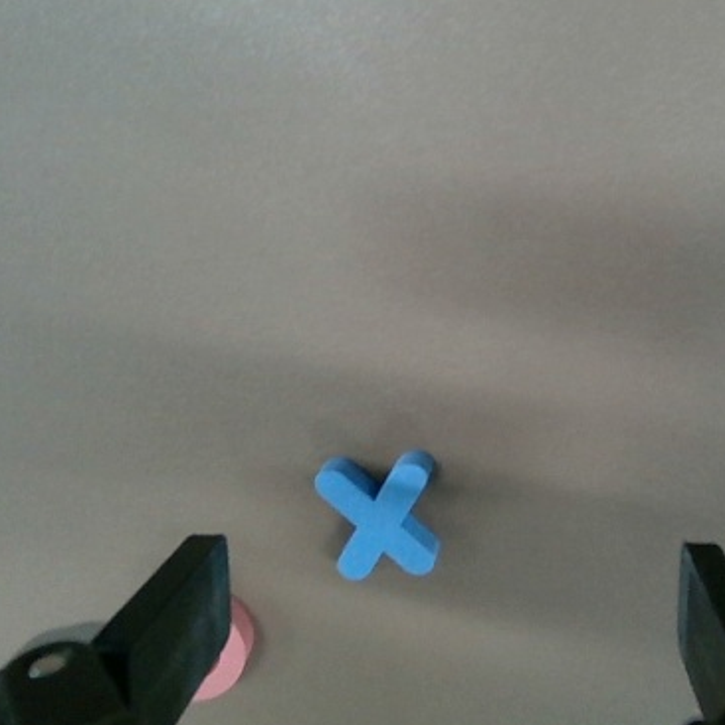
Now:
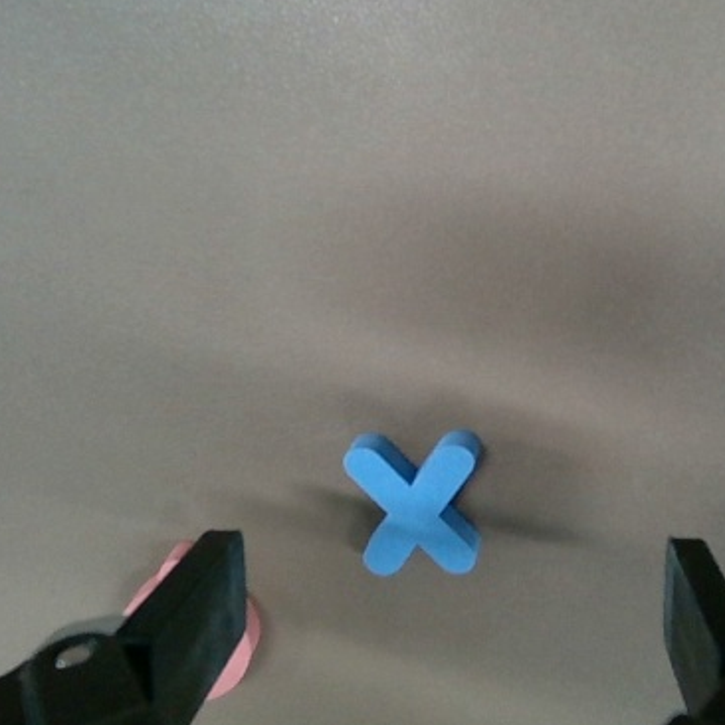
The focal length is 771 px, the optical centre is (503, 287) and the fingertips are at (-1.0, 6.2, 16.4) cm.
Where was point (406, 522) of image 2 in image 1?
[373, 532]
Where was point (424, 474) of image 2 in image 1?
[385, 490]
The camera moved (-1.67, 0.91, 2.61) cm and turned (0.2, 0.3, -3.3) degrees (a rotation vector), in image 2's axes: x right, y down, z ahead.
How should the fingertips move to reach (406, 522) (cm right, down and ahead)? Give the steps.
In image 1: (373, 532)
Lens distortion: small
Corrected for the turn = (373, 532) rotated by (-0.2, -0.3, 3.3) degrees = (355, 527)
Disparity in x = 355 − 406 = -51 px
Pixels from centre = 355 − 503 = -148 px
Depth = (focal length × move right − pixels from centre × move ahead) ÷ disparity = (771 × (-1.67) − (-148) × 2.61) ÷ (-51) = (-1287.57 − (-386.28)) ÷ (-51) = -901.29 ÷ (-51) = 17.7 cm
Right of the camera = (x − centre x) × depth ÷ focal length = (406 − 503) × 17.7 ÷ 771 = -2.2 cm
Down from the camera = (y − centre y) × depth ÷ focal length = (522 − 287) × 17.7 ÷ 771 = 5.4 cm
Offset = (right, down, depth) − fingertips = (-2.2, 5.4, 17.7) − (-1.0, 6.2, 16.4) = (-1.2, -0.8, 1.3) cm
Between the fingers? maybe
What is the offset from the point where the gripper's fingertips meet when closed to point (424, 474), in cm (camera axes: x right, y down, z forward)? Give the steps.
In image 1: (385, 490)
Lens distortion: small
Corrected for the turn = (385, 490) rotated by (-0.2, -0.3, 3.3) degrees = (369, 486)
Disparity in x = 369 − 424 = -55 px
Pixels from centre = 369 − 503 = -134 px
Depth = (focal length × move right − pixels from centre × move ahead) ÷ disparity = (771 × (-1.67) − (-134) × 2.61) ÷ (-55) = (-1287.57 − (-349.74)) ÷ (-55) = -937.83 ÷ (-55) = 17.1 cm
Right of the camera = (x − centre x) × depth ÷ focal length = (424 − 503) × 17.1 ÷ 771 = -1.8 cm
Down from the camera = (y − centre y) × depth ÷ focal length = (474 − 287) × 17.1 ÷ 771 = 4.1 cm
Offset = (right, down, depth) − fingertips = (-1.8, 4.1, 17.1) − (-1.0, 6.2, 16.4) = (-0.8, -2.1, 0.7) cm
Between the fingers? no
